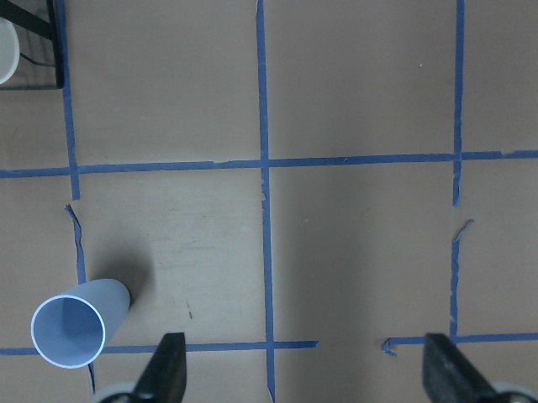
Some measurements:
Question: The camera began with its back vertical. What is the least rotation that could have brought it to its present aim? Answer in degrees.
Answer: 83

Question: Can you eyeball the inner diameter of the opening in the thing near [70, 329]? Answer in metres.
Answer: 0.076

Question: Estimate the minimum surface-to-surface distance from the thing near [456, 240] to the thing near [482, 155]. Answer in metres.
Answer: 0.074

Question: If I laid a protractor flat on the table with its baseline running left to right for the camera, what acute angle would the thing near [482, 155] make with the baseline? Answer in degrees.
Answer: 0

